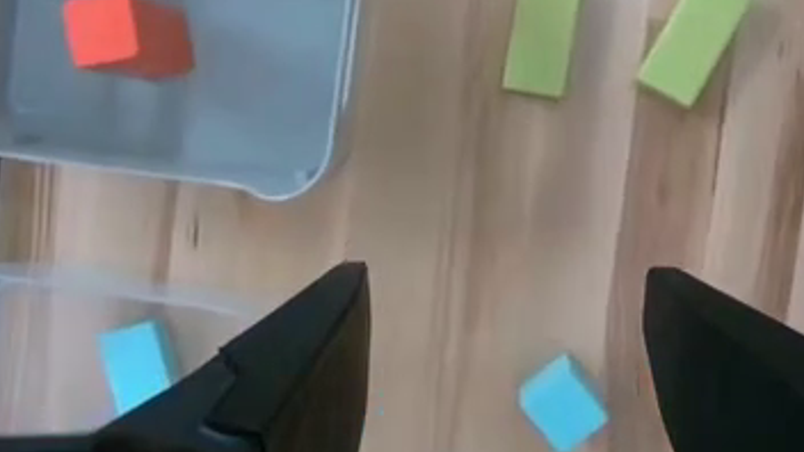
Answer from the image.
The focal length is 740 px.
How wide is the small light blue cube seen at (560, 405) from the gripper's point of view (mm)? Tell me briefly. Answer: About 31mm across.
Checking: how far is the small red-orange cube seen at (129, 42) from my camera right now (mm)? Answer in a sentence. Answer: The small red-orange cube seen at (129, 42) sits about 307mm away.
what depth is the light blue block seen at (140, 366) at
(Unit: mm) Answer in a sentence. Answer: That's 354mm.
